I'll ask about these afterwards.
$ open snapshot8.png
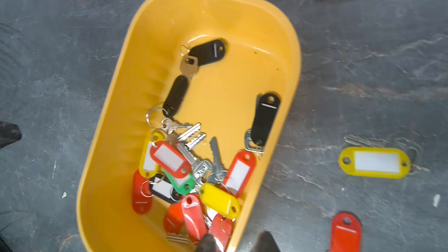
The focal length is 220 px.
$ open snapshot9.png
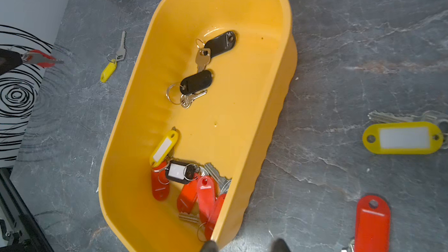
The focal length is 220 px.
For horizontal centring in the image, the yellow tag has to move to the right.
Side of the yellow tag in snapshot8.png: right.
